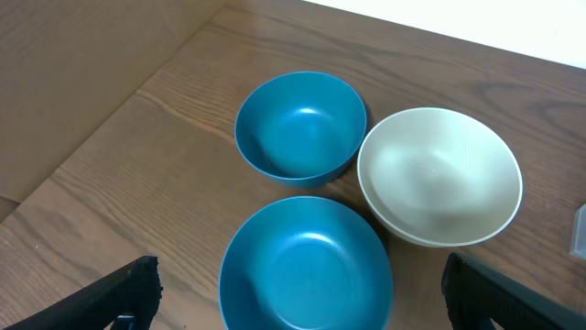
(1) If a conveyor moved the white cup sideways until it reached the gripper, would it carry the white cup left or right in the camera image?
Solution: left
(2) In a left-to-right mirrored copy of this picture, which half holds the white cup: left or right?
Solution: left
